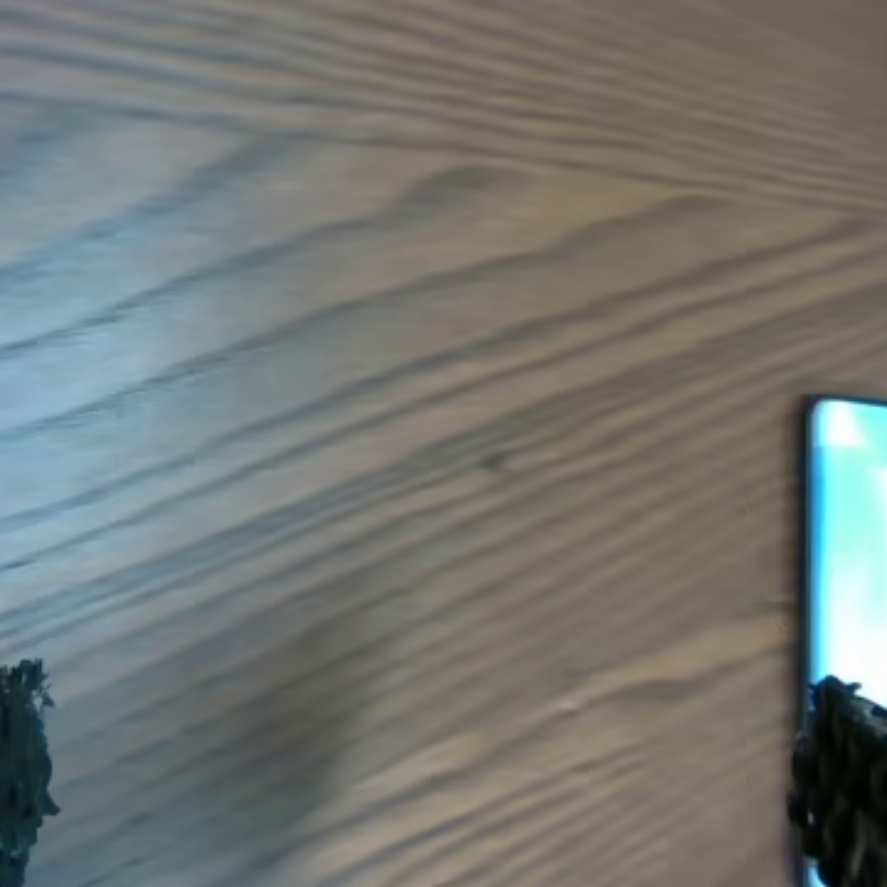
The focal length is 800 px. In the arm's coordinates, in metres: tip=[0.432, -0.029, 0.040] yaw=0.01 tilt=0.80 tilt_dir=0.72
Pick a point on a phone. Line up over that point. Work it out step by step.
Phone: pixel (868, 530)
Going straight down, the gripper lands at: (239, 648)
Error right in the picture ≈ 0.219 m
Error up in the picture ≈ 0.011 m
Picture right, in the arm's axes = (cos(yaw), sin(yaw)) = (cos(0.01), sin(0.01)) = (1.000, 0.010)
Picture up, in the arm's axes = (-sin(yaw), cos(yaw)) = (-0.010, 1.000)
Move = error right × picture right + error up × picture up = 0.219 × (1.000, 0.010) + 0.011 × (-0.010, 1.000) = (0.219, 0.013) m
Target = tip + move = (0.432, -0.029) + (0.219, 0.013) = (0.651, -0.016) m
Distance to move = √(0.219² + 0.013²) = 0.219 m
Lined up before moving (within 0.02 m)? 0.219 ≥ 0.02, so no
